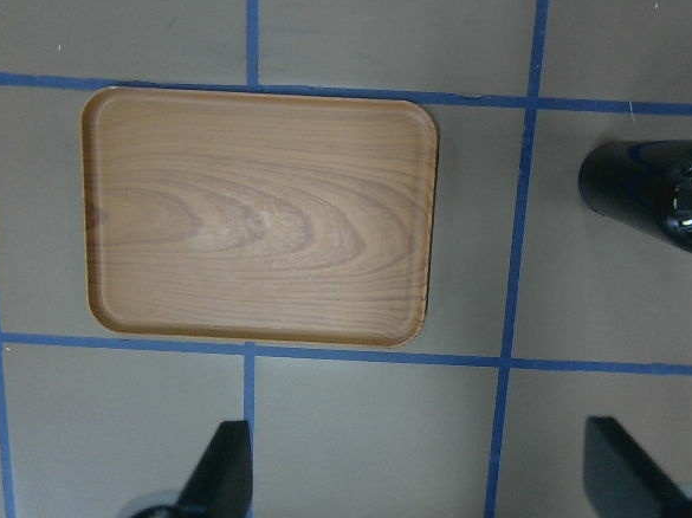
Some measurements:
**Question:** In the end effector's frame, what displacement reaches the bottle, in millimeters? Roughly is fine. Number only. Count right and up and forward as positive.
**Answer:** (176, 67, 182)

